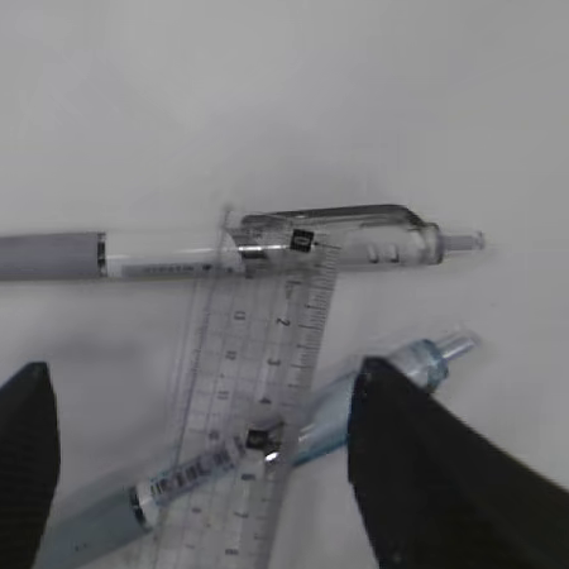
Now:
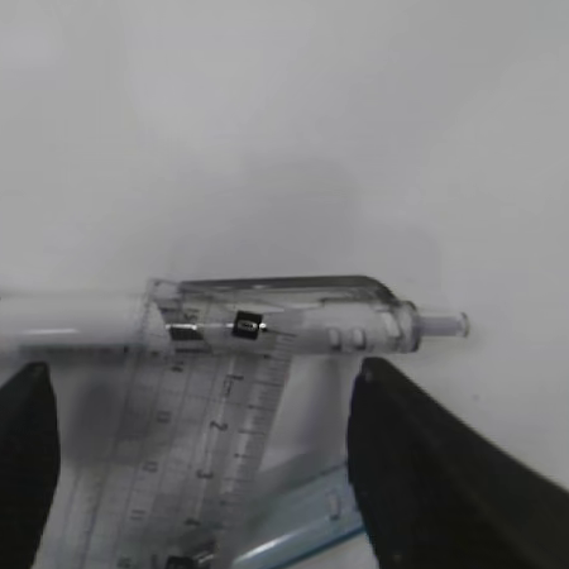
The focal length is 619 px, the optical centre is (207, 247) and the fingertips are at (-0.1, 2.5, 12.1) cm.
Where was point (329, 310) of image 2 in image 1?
[367, 231]
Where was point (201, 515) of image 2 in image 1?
[273, 395]
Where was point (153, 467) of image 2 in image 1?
[233, 355]
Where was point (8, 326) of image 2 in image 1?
[114, 253]
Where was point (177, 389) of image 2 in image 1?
[248, 294]
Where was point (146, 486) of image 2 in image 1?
[228, 371]
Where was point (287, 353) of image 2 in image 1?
[334, 263]
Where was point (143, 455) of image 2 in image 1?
[225, 346]
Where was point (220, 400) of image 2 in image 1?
[283, 301]
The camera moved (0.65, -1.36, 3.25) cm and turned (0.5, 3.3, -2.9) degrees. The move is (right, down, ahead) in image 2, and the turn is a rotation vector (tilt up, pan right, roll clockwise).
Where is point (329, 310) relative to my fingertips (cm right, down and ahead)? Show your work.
Match in image 1: (367, 231)
Lens distortion: small
With the camera's turn undone = (367, 231) rotated by (-0.5, -3.3, 2.9) degrees = (330, 244)
Disparity in y = 244 − 310 = -66 px
Pixels from centre = 244 − 247 = -3 px
Depth = (focal length × move down − pixels from centre × move ahead) / disparity = (619 × (-1.36) − (-3) × 3.25) / (-66) = (-841.84 − (-9.75)) / (-66) = -832.09 / (-66) = 12.6 cm
Right of the camera = (x − centre x) × depth / focal length = (329 − 207) × 12.6 / 619 = 2.5 cm
Down from the camera = (y − centre y) × depth / focal length = (310 − 247) × 12.6 / 619 = 1.3 cm
Offset = (right, down, depth) − fingertips = (2.5, 1.3, 12.6) − (-0.1, 2.5, 12.1) = (2.6, -1.2, 0.5) cm
Would the fingertips close on that exact spot? maybe
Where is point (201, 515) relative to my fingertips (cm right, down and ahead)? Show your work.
Match in image 1: (273, 395)
Lens distortion: small
With the camera's turn undone = (273, 395) rotated by (-0.5, -3.3, 2.9) degrees = (230, 402)
Disparity in y = 402 − 515 = -113 px
Pixels from centre = 402 − 247 = 155 px
Depth = (focal length × move down − pixels from centre × move ahead) / disparity = (619 × (-1.36) − 155 × 3.25) / (-113) = (-841.84 − 503.75) / (-113) = -1345.59 / (-113) = 11.9 cm
Right of the camera = (x − centre x) × depth / focal length = (201 − 207) × 11.9 / 619 = -0.1 cm
Down from the camera = (y − centre y) × depth / focal length = (515 − 247) × 11.9 / 619 = 5.2 cm
Offset = (right, down, depth) − fingertips = (-0.1, 5.2, 11.9) − (-0.1, 2.5, 12.1) = (0.0, 2.7, -0.2) cm
Would the fingertips close on that exact spot? no
